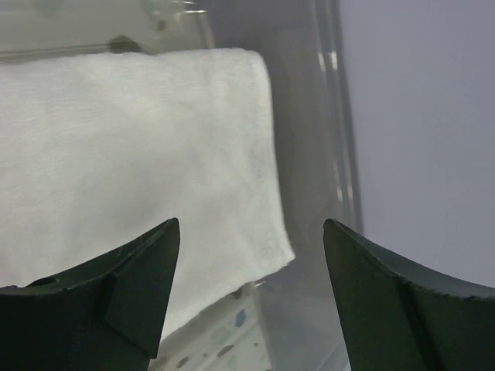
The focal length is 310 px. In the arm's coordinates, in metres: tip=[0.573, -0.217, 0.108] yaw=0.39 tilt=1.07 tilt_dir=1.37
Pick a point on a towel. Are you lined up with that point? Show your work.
Towel: at (122, 143)
Going straight down, the gripper lands at: (171, 212)
Offset right in the picture ≈ -0.032 m
Offset up in the picture ≈ 0.043 m
Picture right, in the arm's axes = (cos(yaw), sin(yaw)) = (cos(0.39), sin(0.39)) = (0.925, 0.380)
Picture up, in the arm's axes = (-sin(yaw), cos(yaw)) = (-0.380, 0.925)
Move = offset right × picture right + offset up × picture up = -0.032 × (0.925, 0.380) + 0.043 × (-0.380, 0.925) = (-0.046, 0.028) m
Target = tip + move = (0.573, -0.217) + (-0.046, 0.028) = (0.527, -0.189) m
Length of the move = √((-0.046)² + 0.028²) = 0.054 m
Lined up (within 0.02 m)? 0.054 ≥ 0.02, so no
